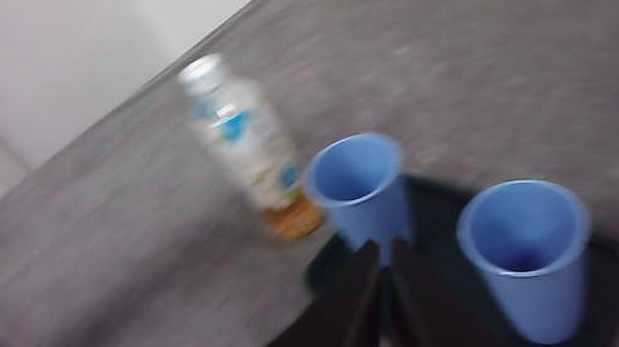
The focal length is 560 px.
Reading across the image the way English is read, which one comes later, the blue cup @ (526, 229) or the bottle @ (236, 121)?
The blue cup.

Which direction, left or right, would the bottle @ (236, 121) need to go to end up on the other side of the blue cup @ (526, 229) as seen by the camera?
Right.

